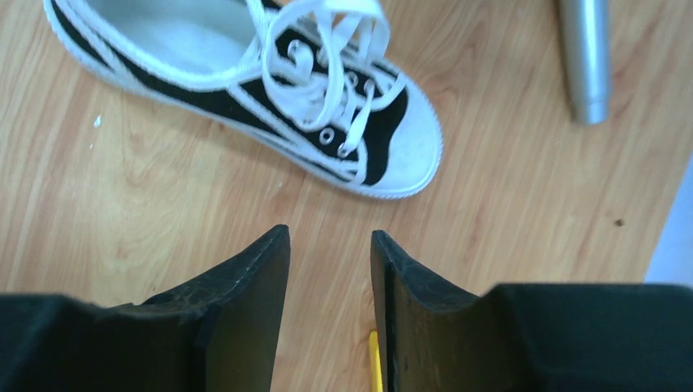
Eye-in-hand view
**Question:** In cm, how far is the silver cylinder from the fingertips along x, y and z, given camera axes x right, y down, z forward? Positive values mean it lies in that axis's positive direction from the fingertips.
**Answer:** (22.4, -13.0, 15.4)

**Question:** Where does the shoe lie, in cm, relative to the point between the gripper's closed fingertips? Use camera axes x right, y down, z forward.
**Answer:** (-6.1, -10.2, 5.2)

